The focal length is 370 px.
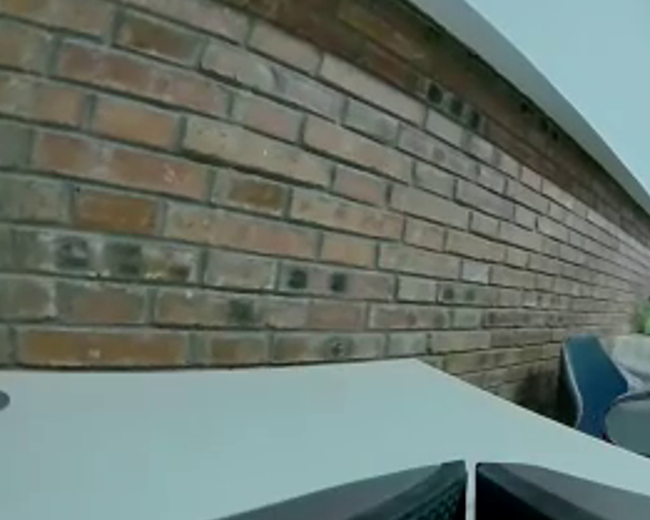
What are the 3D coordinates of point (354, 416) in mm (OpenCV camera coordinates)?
(31, 211, 490)

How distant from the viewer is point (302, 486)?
0.328 meters

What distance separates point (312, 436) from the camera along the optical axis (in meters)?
0.426

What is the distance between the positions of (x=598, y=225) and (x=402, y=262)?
104.6 centimetres

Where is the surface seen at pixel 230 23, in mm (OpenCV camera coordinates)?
(-159, -345, 546)

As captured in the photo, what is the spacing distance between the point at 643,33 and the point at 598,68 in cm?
55.7

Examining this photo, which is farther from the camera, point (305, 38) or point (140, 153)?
point (305, 38)

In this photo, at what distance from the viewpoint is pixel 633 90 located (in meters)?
0.963

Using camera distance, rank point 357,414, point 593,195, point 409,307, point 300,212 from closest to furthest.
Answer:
1. point 357,414
2. point 300,212
3. point 409,307
4. point 593,195

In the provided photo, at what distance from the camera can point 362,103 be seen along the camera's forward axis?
0.669 metres

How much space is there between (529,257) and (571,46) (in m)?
0.604

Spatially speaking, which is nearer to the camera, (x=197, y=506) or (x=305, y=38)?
(x=197, y=506)

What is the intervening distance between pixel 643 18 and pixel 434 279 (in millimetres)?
1380

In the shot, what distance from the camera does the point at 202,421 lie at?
0.432 meters

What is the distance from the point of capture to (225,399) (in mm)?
500

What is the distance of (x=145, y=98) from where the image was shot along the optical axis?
1.683 feet

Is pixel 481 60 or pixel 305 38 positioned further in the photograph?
pixel 481 60

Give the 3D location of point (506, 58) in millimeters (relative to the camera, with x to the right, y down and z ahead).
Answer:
(347, -439, 678)

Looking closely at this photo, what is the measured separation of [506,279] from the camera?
0.942 meters

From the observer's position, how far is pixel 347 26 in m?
0.631

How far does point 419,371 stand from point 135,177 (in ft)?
1.902

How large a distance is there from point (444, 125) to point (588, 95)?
460 mm

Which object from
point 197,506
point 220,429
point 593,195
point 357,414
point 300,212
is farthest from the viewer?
point 593,195
